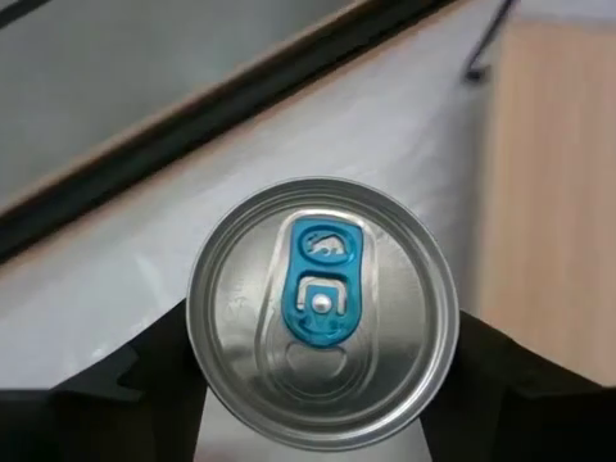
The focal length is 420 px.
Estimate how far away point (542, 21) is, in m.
0.208
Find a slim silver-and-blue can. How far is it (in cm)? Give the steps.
Pixel: (321, 320)
Opposite edges: (188, 314), (458, 314)
Apparent span = 458 − 188 = 270 px
Real span ≈ 5.4 cm
Depth = focal length × real span / apparent span = 420 × 5.4 / 270 = 8.4 cm
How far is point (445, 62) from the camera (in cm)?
25.4
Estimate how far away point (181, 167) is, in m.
0.249
